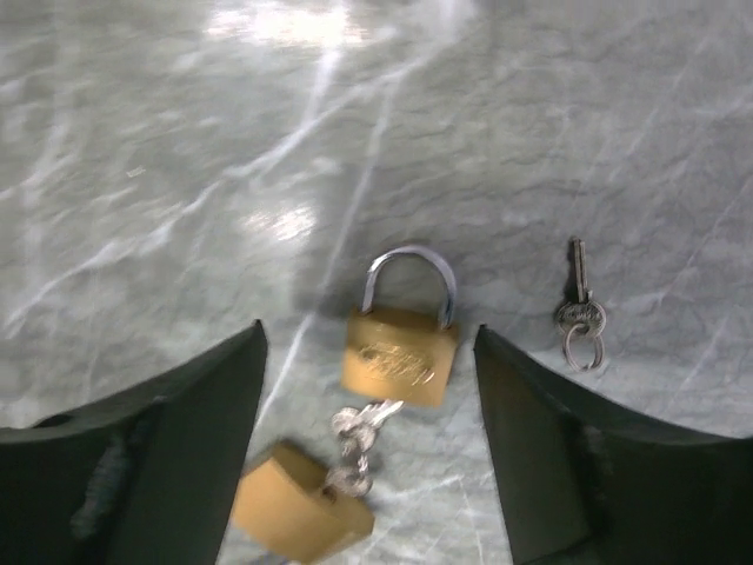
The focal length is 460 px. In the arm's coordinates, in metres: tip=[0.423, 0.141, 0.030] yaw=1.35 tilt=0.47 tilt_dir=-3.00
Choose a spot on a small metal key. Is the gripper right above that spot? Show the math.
Small metal key: at (581, 320)
Where the gripper would land: (370, 333)
Gap right in the picture ≈ 0.067 m
Gap up in the picture ≈ 0.005 m
Picture right, in the arm's axes = (cos(yaw), sin(yaw)) = (cos(1.35), sin(1.35)) = (0.219, 0.976)
Picture up, in the arm's axes = (-sin(yaw), cos(yaw)) = (-0.976, 0.219)
Move = gap right × picture right + gap up × picture up = 0.067 × (0.219, 0.976) + 0.005 × (-0.976, 0.219) = (0.010, 0.066) m
New position = tip + move = (0.423, 0.141) + (0.010, 0.066) = (0.433, 0.207) m
Length of the move = √(0.010² + 0.066²) = 0.067 m
Lined up (within 0.02 m)? 0.067 ≥ 0.02, so no
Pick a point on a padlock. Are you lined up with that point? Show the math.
Padlock: at (398, 350)
Where the gripper would land: (370, 333)
Gap right in the picture ≈ 0.009 m
Gap up in the picture ≈ -0.005 m
Picture right, in the arm's axes = (cos(yaw), sin(yaw)) = (cos(1.35), sin(1.35)) = (0.219, 0.976)
Picture up, in the arm's axes = (-sin(yaw), cos(yaw)) = (-0.976, 0.219)
Move = gap right × picture right + gap up × picture up = 0.009 × (0.219, 0.976) + (-0.005) × (-0.976, 0.219) = (0.007, 0.008) m
New position = tip + move = (0.423, 0.141) + (0.007, 0.008) = (0.430, 0.149) m
Length of the move = √(0.007² + 0.008²) = 0.011 m
Lined up (within 0.02 m)? 0.011 < 0.02, so yes
